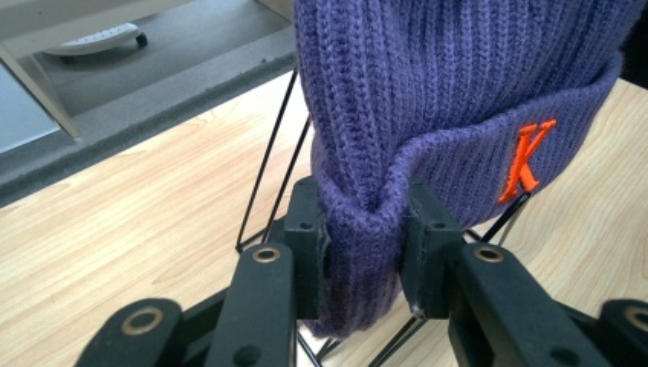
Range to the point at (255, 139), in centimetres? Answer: 40.8 centimetres
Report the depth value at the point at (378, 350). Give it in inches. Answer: 10.4 inches
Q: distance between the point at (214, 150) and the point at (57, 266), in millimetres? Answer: 190 millimetres
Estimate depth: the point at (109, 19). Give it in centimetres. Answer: 109.2 centimetres
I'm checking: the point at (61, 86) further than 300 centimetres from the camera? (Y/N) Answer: N
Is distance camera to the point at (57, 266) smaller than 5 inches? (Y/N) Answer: N
